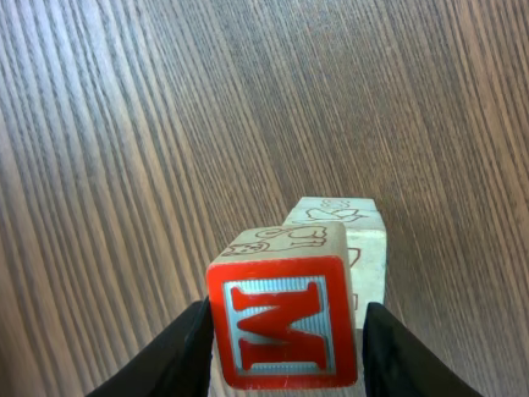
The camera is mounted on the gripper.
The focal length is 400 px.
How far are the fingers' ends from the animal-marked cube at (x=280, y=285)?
Approx. 15 mm

